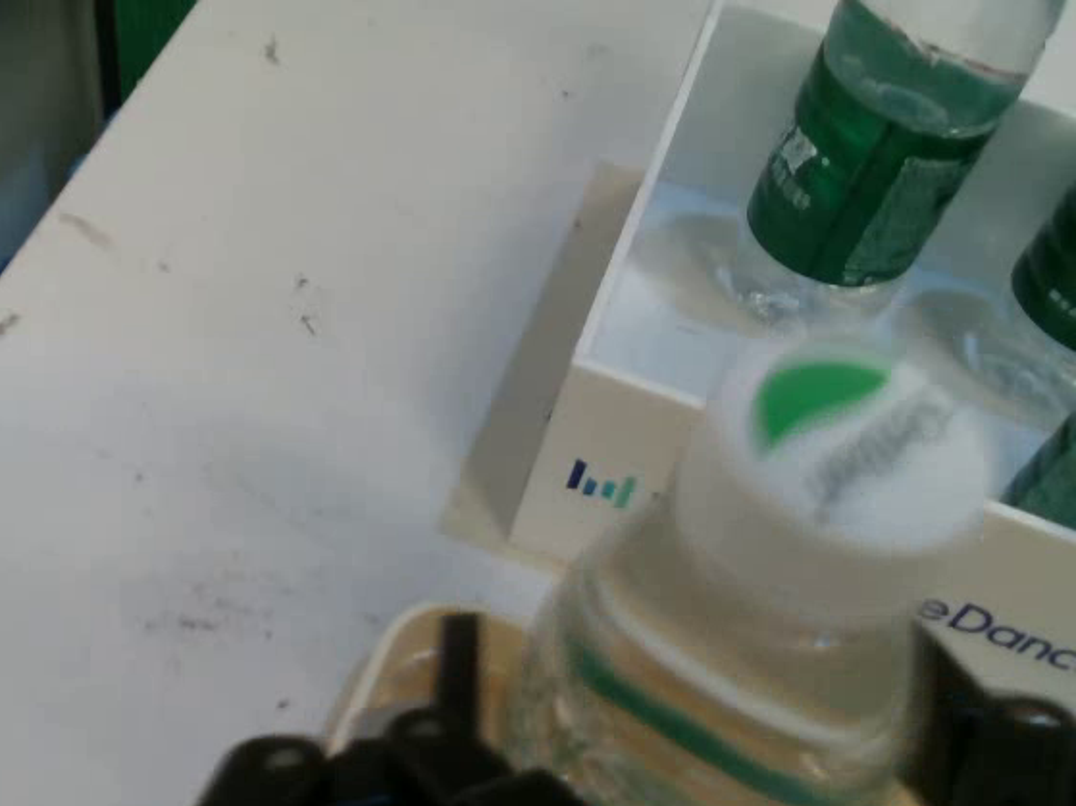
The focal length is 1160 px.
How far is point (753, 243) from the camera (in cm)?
41.0
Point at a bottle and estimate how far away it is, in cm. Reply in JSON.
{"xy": [911, 85], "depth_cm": 34.1}
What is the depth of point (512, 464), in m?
0.372
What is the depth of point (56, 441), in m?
0.351
